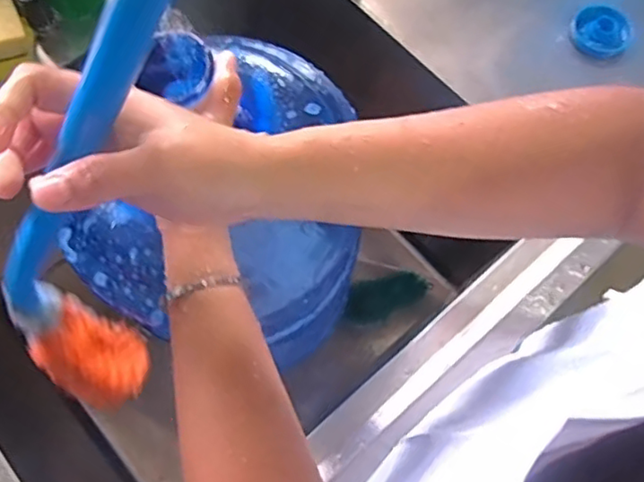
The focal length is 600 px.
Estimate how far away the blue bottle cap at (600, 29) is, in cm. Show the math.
Edges: (569, 32), (631, 32)
True size ≈ 6.2 cm
Apparent size = 631 - 569 = 62 px
Depth = focal length × true size / apparent size = 600 × 6.2 / 62 = 60.0 cm
